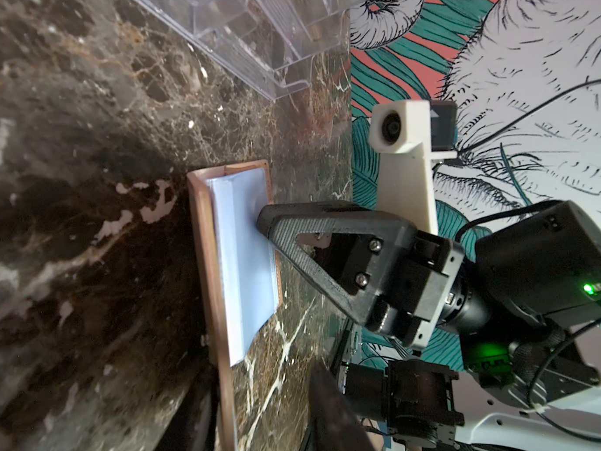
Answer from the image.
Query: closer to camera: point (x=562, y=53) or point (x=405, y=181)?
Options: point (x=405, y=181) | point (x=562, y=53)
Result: point (x=405, y=181)
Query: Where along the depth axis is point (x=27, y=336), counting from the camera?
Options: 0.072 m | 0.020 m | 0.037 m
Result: 0.072 m
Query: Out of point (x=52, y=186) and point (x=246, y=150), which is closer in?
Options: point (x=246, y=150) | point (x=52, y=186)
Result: point (x=52, y=186)
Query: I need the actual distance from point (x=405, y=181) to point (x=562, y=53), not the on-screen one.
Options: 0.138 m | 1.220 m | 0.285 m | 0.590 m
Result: 0.590 m
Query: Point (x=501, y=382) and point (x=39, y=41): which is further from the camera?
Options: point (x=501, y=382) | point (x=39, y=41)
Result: point (x=501, y=382)
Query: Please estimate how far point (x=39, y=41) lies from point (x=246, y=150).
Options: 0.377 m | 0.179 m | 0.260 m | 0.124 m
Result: 0.124 m
